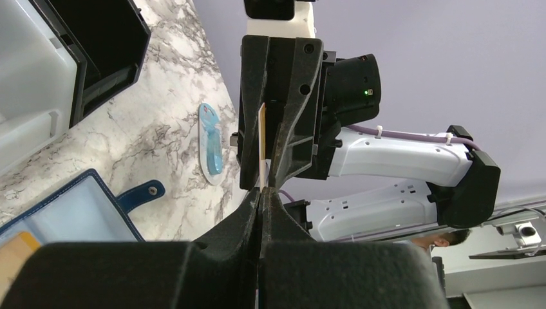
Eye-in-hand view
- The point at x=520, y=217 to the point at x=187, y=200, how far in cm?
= 81
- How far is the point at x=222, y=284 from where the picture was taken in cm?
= 5
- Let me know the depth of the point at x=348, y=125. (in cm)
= 34
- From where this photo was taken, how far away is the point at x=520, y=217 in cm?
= 70
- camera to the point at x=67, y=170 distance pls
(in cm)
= 25
